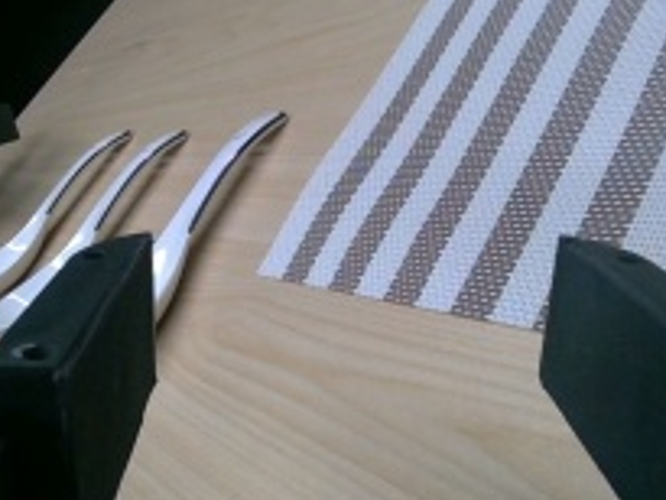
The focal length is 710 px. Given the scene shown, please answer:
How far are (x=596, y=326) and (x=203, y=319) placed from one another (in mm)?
167

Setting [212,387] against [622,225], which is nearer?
[622,225]

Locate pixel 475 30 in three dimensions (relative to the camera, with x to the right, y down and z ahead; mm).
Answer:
(49, -75, 244)

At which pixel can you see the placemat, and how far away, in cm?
(648,86), 18.0 cm

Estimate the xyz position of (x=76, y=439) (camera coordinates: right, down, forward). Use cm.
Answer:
(-2.6, 1.9, 6.9)

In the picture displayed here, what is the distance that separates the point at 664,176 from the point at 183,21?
393 millimetres

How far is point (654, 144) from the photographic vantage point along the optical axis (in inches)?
6.61

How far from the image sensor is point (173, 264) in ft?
0.827

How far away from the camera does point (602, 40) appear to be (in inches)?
7.92

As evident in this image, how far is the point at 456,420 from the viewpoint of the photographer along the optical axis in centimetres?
15.5

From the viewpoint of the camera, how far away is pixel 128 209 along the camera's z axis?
0.336 m

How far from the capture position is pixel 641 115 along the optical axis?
175 millimetres

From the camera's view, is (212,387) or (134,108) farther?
(134,108)

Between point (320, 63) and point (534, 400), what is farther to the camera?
point (320, 63)

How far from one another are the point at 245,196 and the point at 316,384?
106 millimetres

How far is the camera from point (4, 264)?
1.179 ft

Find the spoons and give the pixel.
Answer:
[89,232]

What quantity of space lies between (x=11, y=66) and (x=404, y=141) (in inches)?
45.71

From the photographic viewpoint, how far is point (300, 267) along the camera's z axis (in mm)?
222
